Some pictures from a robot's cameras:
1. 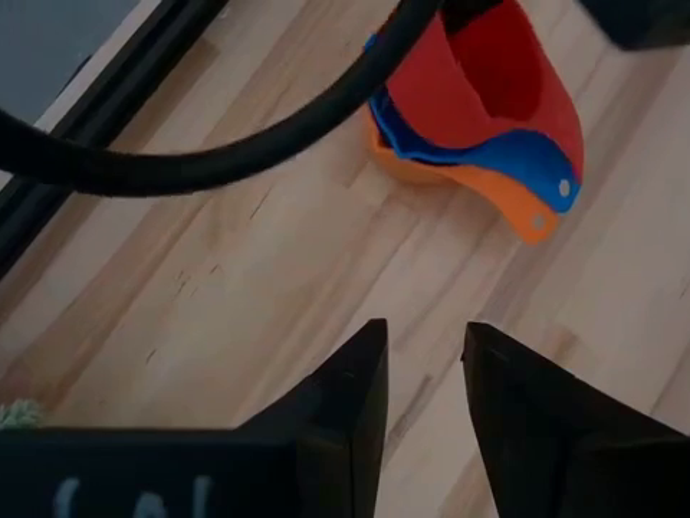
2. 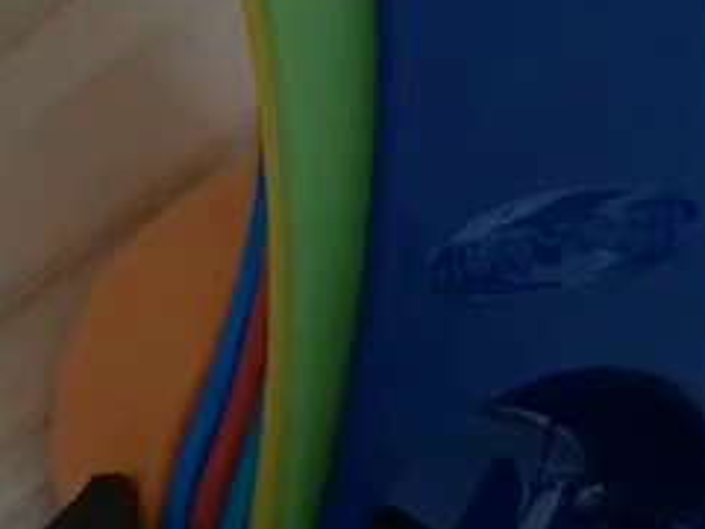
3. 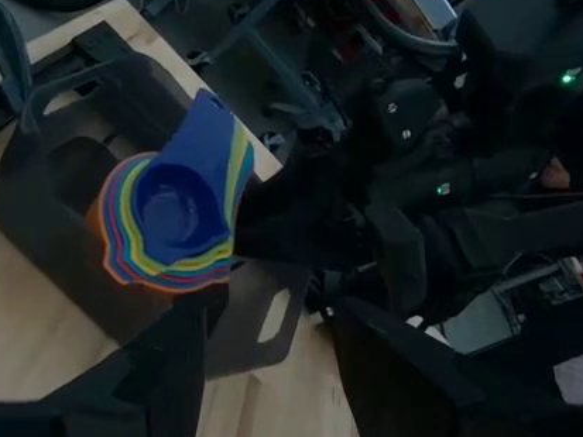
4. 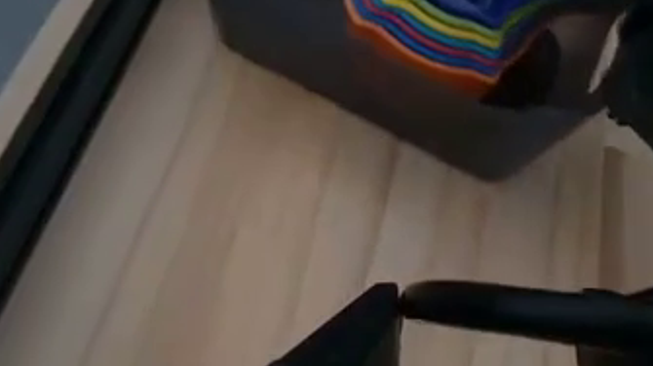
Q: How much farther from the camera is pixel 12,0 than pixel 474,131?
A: 39.2 in.
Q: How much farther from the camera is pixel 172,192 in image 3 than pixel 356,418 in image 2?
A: 6.5 in.
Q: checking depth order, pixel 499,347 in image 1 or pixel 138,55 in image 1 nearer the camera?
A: Pixel 499,347 in image 1.
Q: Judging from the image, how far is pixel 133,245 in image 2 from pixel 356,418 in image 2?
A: 2.5 in.
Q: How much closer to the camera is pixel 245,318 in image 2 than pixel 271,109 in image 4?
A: 8.8 in.
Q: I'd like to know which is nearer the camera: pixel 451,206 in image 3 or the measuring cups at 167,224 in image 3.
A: The measuring cups at 167,224 in image 3.
